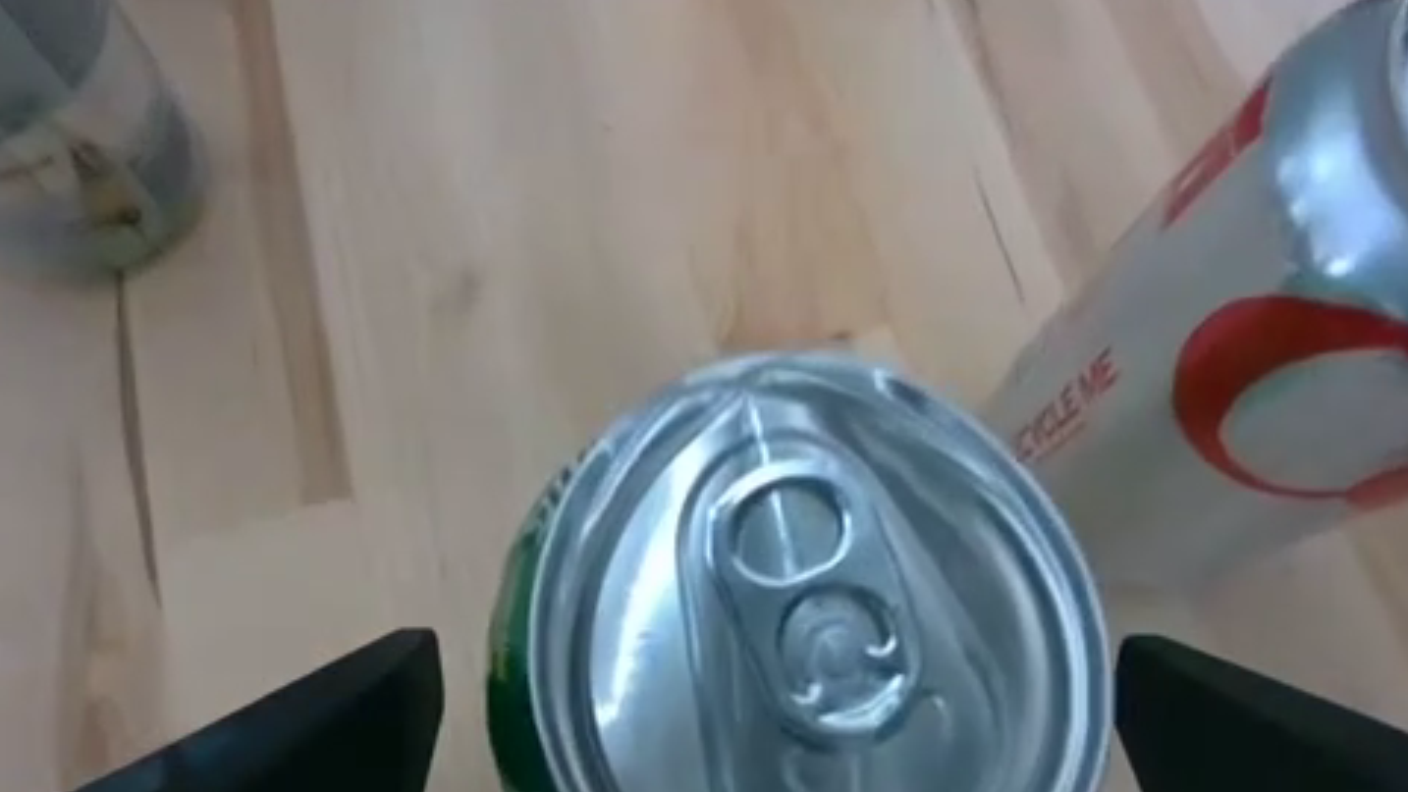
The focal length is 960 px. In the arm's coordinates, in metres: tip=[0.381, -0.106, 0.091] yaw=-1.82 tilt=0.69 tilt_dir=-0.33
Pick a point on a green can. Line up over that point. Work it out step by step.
Green can: at (805, 678)
Spot straight below the gripper: (783, 672)
Offset right in the picture ≈ -0.002 m
Offset up in the picture ≈ -0.005 m
Picture right, in the arm's axes = (cos(yaw), sin(yaw)) = (cos(-1.82), sin(-1.82)) = (-0.247, -0.969)
Picture up, in the arm's axes = (-sin(yaw), cos(yaw)) = (0.969, -0.247)
Move = offset right × picture right + offset up × picture up = -0.002 × (-0.247, -0.969) + (-0.005) × (0.969, -0.247) = (-0.004, 0.003) m
New position = tip + move = (0.381, -0.106) + (-0.004, 0.003) = (0.377, -0.103) m
Distance to move = √((-0.004)² + 0.003²) = 0.005 m
Lined up before moving (within 0.02 m)? 0.005 < 0.02, so yes
